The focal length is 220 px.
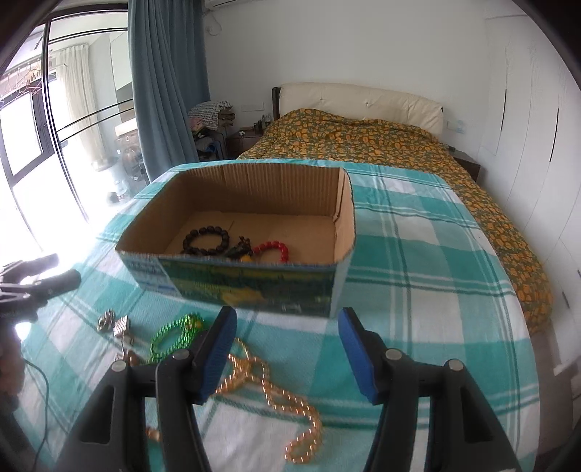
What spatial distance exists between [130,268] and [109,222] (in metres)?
0.34

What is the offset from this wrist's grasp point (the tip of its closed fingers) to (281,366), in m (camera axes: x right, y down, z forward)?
(-0.005, 0.078, 0.072)

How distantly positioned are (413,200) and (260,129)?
89.30 inches

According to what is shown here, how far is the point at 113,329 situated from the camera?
8.94 inches

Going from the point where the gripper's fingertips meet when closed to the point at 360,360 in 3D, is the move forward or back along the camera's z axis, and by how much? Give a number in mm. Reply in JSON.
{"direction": "back", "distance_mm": 49}

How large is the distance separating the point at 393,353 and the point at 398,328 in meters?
0.17

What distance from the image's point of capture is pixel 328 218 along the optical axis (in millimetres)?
369

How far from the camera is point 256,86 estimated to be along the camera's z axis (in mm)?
1904

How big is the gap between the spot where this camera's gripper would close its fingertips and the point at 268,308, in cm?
11.9

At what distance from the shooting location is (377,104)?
1639 mm

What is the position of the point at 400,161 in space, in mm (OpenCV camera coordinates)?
(817, -644, 1352)

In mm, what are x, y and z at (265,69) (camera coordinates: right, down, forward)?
(-216, -1897, 1748)

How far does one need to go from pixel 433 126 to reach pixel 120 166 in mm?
3498

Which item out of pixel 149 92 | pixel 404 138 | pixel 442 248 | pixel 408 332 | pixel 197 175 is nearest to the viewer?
pixel 408 332

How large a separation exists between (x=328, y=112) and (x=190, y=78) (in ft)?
5.00

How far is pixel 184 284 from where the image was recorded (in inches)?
9.46

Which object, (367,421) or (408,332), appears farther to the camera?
(408,332)

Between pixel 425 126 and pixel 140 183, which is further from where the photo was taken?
pixel 140 183

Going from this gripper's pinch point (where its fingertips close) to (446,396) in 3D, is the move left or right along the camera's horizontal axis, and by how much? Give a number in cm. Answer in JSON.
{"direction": "right", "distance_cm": 5.3}

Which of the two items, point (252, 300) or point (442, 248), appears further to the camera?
point (442, 248)

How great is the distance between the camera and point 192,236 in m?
0.35

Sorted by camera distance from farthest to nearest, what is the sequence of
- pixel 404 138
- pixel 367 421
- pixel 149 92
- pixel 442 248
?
pixel 404 138, pixel 149 92, pixel 442 248, pixel 367 421

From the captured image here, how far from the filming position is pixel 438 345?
0.632 ft

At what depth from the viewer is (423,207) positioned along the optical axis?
15.41 inches

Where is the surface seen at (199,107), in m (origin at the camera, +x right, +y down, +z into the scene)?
(-0.948, -1.561, 1.928)

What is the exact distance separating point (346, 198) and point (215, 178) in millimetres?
222

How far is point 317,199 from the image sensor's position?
0.36 m
